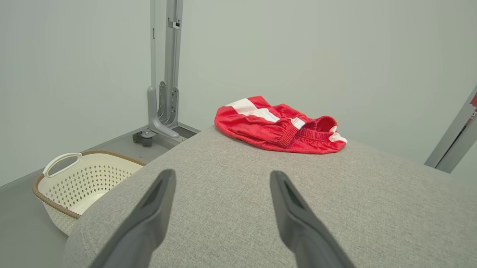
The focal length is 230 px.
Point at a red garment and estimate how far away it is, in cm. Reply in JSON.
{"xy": [274, 127], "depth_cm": 41.3}
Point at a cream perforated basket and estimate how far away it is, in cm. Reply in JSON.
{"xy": [69, 188], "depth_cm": 67.2}
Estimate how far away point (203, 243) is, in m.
0.240
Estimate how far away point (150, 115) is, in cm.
101.7
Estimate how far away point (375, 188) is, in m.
0.337
